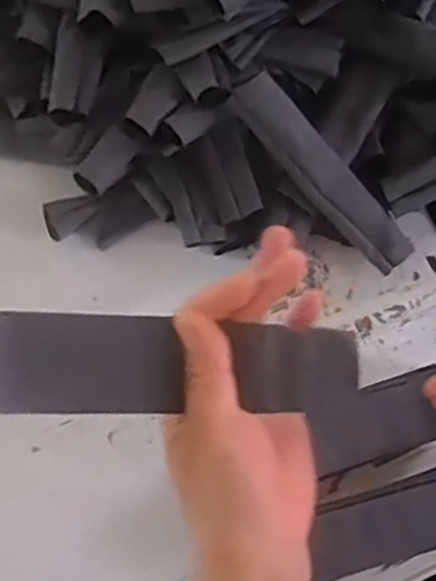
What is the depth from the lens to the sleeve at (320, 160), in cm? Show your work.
Opposite edges: (243, 83), (398, 264)
True span across the line of sight ≈ 19.1 cm
Span in pixels = sqrt((398 - 243)^2 + (264 - 83)^2) = 238 px
Focal length ≈ 730 px
Depth = focal length * true span / span in pixels = 730 * 19.1 / 238 = 58.6 cm
